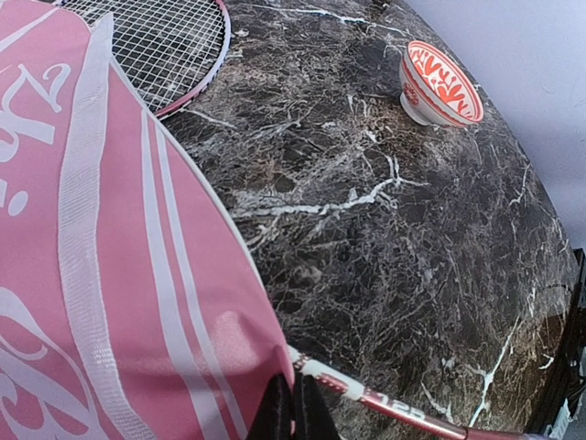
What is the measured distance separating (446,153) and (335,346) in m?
0.259

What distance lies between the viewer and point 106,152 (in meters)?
0.138

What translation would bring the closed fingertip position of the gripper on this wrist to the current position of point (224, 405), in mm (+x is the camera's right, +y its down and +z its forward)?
(-27, 20, 17)

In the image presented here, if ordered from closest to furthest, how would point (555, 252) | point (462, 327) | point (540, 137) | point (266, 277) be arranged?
point (266, 277) → point (462, 327) → point (555, 252) → point (540, 137)

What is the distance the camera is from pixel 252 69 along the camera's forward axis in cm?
25.9

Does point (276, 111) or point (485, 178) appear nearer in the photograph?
point (276, 111)

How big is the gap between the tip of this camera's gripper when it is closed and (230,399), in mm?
34

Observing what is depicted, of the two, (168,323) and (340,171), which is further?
(340,171)

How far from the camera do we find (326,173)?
9.62 inches

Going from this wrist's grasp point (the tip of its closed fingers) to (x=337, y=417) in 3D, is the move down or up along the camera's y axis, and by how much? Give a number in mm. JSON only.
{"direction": "down", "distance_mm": 74}

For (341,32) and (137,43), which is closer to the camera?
(137,43)

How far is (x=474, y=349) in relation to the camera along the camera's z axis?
24.1cm

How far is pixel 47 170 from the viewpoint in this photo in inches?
5.02

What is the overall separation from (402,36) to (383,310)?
42.3cm

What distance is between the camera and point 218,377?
11.2 cm

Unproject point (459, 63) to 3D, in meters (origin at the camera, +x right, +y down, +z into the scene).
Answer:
(0.326, -0.294, 0.477)

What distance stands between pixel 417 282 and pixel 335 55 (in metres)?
0.253

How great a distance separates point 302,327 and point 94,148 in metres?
0.160

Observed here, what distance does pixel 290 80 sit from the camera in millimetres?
271

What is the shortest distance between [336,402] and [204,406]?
0.105m

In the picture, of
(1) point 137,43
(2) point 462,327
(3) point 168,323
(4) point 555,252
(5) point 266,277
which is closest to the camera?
(3) point 168,323

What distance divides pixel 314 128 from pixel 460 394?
0.266 m

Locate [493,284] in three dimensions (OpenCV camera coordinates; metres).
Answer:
(0.222, 0.068, 0.282)

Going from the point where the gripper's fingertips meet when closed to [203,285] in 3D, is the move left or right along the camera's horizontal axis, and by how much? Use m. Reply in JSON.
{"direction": "left", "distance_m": 0.035}

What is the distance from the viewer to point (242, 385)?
0.357 feet

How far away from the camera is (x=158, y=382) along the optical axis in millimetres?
112

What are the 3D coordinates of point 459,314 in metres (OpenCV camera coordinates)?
(0.158, 0.085, 0.247)
